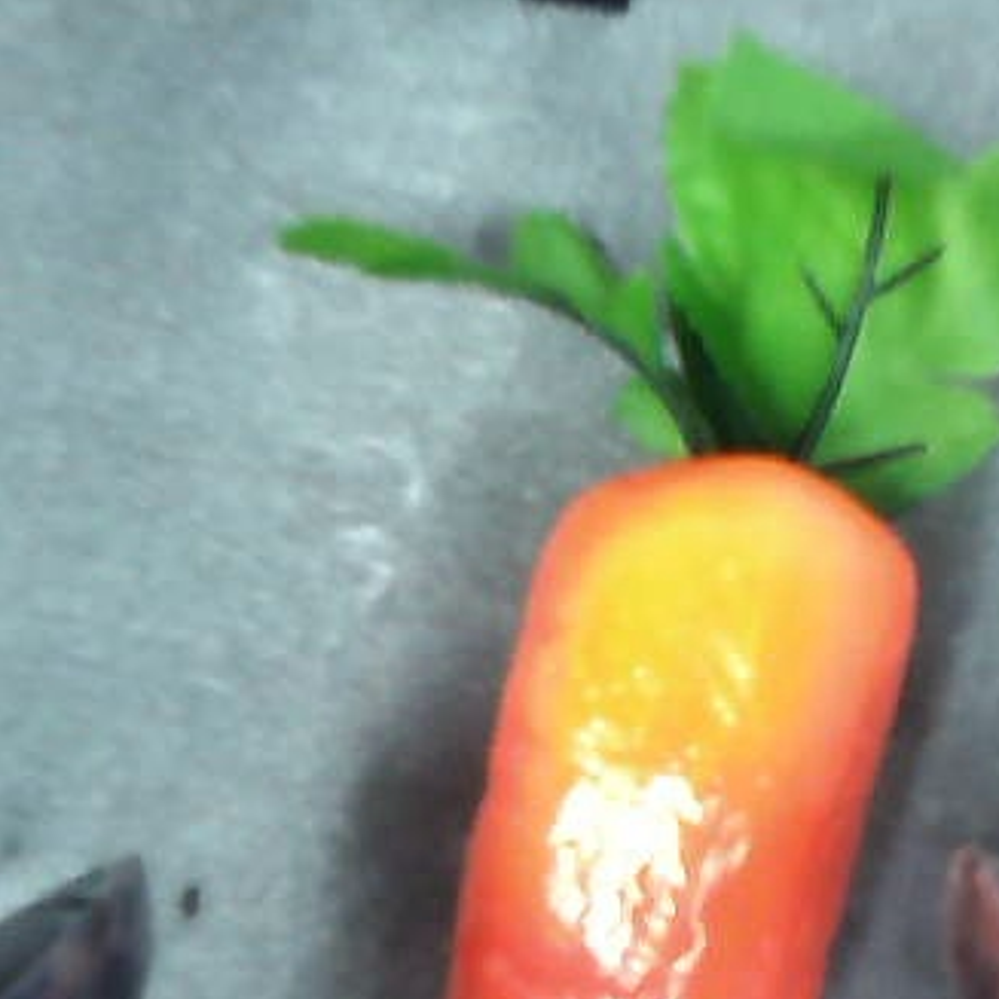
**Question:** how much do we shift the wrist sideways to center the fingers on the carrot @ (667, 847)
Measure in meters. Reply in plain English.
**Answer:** The lateral offset of the carrot @ (667, 847) from the gripper fingertips is 0.010 meters right.

